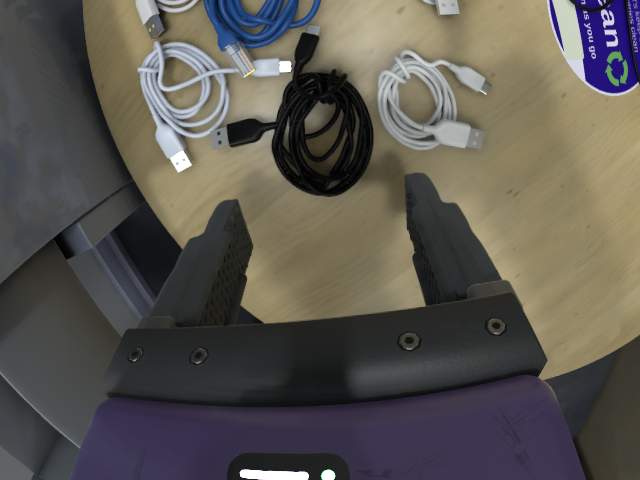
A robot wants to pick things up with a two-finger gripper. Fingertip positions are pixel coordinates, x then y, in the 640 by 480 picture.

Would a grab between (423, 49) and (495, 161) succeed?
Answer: No

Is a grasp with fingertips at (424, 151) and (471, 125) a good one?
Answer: No

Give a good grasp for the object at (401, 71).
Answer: [[392, 44], [464, 161]]

